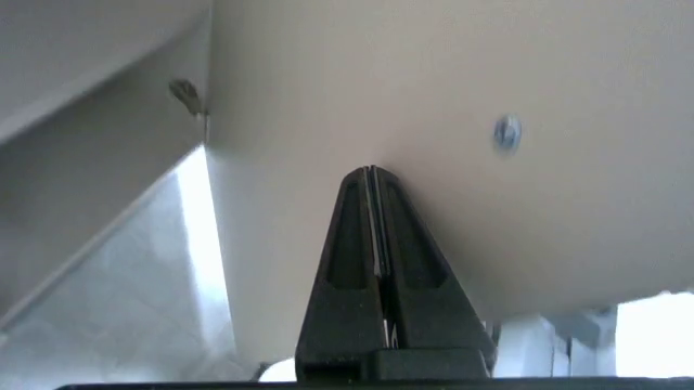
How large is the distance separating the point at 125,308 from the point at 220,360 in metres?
0.188

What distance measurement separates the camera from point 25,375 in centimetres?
51.6

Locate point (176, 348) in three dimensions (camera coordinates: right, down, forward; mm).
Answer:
(-293, 258, 604)

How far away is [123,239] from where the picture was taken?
63.5 cm

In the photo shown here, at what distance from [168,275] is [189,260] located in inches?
1.74

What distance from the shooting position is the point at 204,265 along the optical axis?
2.261 feet

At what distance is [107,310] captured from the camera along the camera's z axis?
0.587 m

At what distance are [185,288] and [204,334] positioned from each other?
0.090 m

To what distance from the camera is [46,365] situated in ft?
1.734

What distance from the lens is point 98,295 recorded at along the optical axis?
591 millimetres

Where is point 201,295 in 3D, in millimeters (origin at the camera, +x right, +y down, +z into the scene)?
(-273, 181, 661)

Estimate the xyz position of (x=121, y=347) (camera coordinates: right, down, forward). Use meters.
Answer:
(-0.369, 0.244, 0.574)

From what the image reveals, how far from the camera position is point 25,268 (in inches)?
18.66

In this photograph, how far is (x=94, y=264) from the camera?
60.3cm

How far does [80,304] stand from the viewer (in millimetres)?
576
